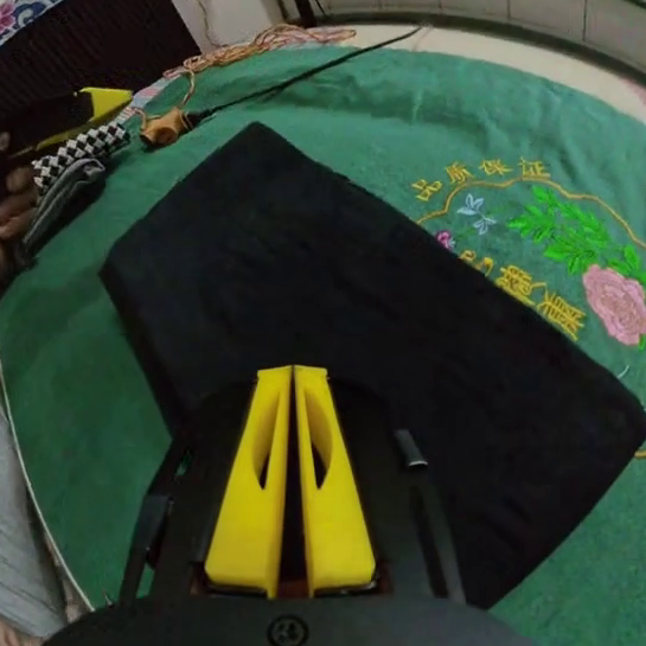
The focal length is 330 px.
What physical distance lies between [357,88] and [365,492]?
0.498m

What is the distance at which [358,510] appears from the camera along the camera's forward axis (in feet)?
0.214

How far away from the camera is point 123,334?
0.922 ft

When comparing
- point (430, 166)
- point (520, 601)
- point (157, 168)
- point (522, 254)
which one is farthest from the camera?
point (157, 168)

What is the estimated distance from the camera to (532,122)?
0.967ft

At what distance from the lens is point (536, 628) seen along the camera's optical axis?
4.39 inches

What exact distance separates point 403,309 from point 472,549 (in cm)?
14.8

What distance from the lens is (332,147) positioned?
355 millimetres

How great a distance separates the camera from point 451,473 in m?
0.162

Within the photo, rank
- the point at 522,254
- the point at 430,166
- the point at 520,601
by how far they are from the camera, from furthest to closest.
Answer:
the point at 430,166 > the point at 522,254 > the point at 520,601

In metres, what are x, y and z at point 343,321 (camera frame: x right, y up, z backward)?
(0.013, 0.001, -0.216)

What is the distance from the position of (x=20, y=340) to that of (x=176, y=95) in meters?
0.603

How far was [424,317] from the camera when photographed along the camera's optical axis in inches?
8.22

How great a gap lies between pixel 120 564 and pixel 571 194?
0.481 m

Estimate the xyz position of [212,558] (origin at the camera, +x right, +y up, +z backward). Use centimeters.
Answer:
(-2.2, -4.6, -5.3)

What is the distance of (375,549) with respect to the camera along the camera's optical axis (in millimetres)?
57

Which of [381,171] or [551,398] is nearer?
[551,398]

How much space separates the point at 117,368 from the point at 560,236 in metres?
0.392

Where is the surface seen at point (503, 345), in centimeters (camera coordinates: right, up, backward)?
(11.1, -1.1, -19.1)

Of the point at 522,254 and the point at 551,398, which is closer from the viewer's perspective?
the point at 551,398

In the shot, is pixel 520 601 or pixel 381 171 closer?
pixel 520 601

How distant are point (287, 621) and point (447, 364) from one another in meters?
0.174

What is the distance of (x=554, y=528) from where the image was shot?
0.134 meters
